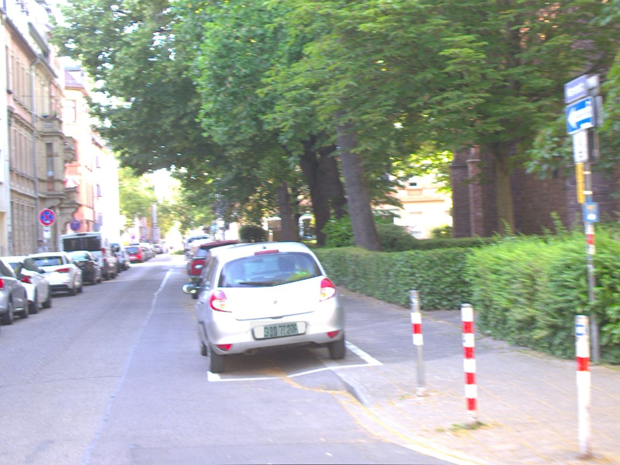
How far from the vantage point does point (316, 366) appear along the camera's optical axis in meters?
16.0

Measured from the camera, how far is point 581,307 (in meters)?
13.8

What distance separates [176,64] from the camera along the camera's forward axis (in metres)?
43.7

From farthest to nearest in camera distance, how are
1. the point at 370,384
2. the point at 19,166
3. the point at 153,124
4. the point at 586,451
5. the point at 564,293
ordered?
the point at 19,166 → the point at 153,124 → the point at 564,293 → the point at 370,384 → the point at 586,451

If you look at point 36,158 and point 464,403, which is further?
point 36,158

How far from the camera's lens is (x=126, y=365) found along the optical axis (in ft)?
55.8

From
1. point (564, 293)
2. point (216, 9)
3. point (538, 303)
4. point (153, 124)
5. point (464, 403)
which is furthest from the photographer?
point (153, 124)

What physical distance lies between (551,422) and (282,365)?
20.9 feet

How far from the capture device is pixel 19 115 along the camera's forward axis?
196ft

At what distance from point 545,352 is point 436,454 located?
5663 millimetres

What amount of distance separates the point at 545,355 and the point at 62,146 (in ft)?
220

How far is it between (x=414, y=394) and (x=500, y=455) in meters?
2.95

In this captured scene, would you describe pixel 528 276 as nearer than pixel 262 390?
No

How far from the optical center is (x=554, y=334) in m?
14.7

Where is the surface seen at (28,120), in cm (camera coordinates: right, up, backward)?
(-1380, 546, -6507)

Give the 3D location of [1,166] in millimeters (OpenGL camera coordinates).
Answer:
(-12733, 2732, -54925)

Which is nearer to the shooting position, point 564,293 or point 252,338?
point 564,293

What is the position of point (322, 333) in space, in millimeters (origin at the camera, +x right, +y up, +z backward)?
(150, -1182, -15661)

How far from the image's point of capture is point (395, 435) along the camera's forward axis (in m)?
10.7

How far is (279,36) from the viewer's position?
2958cm

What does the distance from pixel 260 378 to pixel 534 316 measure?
324 cm

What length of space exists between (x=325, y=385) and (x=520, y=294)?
320cm

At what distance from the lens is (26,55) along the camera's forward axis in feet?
214
